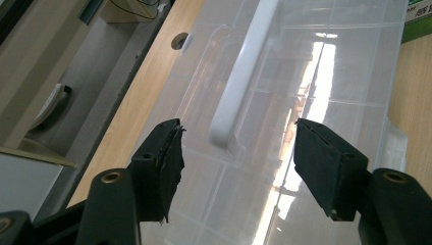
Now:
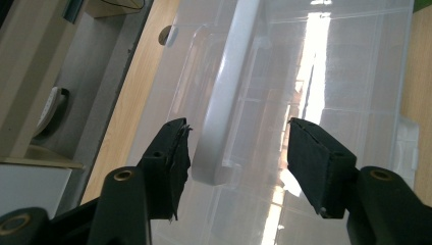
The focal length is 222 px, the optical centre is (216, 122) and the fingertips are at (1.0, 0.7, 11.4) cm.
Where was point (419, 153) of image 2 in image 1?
[406, 162]
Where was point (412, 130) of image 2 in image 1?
[401, 140]
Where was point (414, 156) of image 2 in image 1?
[402, 164]
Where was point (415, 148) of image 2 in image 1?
[403, 157]
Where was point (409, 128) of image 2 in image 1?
[398, 138]
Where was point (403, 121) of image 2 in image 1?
[394, 132]
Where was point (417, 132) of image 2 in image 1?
[406, 142]
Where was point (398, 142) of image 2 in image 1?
[388, 151]
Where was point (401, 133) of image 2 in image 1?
[392, 142]
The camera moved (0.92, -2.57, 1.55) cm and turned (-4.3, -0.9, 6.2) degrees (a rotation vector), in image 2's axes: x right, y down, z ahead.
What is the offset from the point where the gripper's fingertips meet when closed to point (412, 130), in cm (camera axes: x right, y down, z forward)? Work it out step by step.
Match in image 1: (401, 140)
Lens distortion: small
Without the rotation = (401, 140) rotated by (4.3, 0.9, -6.2) degrees = (407, 103)
Shift in y = 103 - 130 = -27 px
Pixels from centre = 103 - 122 = -19 px
Depth = (focal length * move down - pixels from centre * move ahead) / shift = (222 * (-2.57) - (-19) * 1.55) / (-27) = (-570.54 - (-29.45)) / (-27) = -541.09 / (-27) = 20.0 cm
Right of the camera ~ 17.8 cm
Down from the camera ~ 0.7 cm
Offset = (right, down, depth) - fingertips = (17.8, 0.7, 20.0) - (1.0, 0.7, 11.4) = (16.8, 0.0, 8.6) cm
Would closing now pinch that exact spot? no
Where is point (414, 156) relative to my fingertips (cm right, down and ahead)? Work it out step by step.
Match in image 1: (402, 164)
Lens distortion: small
Without the rotation = (402, 164) rotated by (4.3, 0.9, -6.2) degrees = (409, 127)
Shift in y = 127 - 156 = -29 px
Pixels from centre = 127 - 122 = 5 px
Depth = (focal length * move down - pixels from centre * move ahead) / shift = (222 * (-2.57) - 5 * 1.55) / (-29) = (-570.54 - 7.75) / (-29) = -578.29 / (-29) = 19.9 cm
Right of the camera ~ 17.9 cm
Down from the camera ~ 3.2 cm
Offset = (right, down, depth) - fingertips = (17.9, 3.2, 19.9) - (1.0, 0.7, 11.4) = (16.9, 2.5, 8.5) cm
Would closing now pinch that exact spot? no
